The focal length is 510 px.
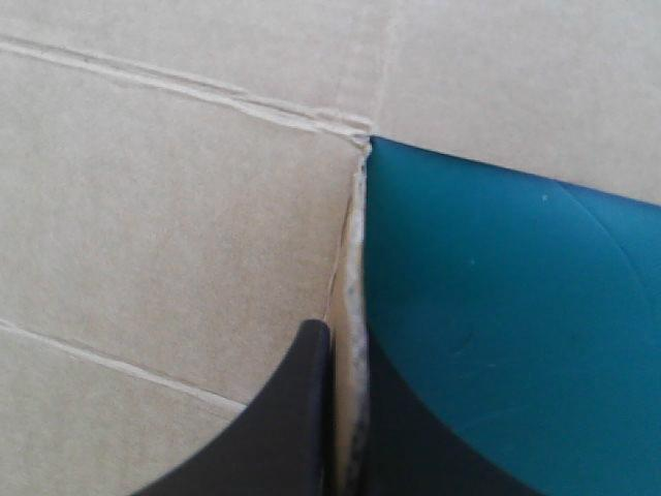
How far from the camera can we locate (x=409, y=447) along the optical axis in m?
0.071

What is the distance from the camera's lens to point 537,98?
0.119 meters

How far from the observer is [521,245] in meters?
0.131

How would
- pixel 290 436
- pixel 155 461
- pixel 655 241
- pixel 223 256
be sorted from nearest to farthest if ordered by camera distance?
pixel 290 436 → pixel 655 241 → pixel 223 256 → pixel 155 461

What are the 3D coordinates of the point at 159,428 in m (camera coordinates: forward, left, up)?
(0.177, 0.058, -0.070)

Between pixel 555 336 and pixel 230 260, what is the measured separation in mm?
92

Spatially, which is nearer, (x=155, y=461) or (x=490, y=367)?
(x=490, y=367)

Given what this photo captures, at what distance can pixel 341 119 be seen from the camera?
13.1 centimetres

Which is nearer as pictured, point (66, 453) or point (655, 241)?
point (655, 241)

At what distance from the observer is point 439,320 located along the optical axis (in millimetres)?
142

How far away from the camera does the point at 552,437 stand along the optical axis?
0.476 ft

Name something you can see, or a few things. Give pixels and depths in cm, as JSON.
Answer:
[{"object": "box", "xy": [187, 207], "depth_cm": 15.0}]

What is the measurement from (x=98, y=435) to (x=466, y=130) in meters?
0.164

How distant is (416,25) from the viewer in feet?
0.394

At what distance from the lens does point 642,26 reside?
0.110 metres

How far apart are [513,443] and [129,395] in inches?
4.90

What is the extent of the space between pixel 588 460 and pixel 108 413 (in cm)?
15.4

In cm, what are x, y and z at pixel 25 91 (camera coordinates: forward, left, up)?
(15.1, 8.9, 3.9)
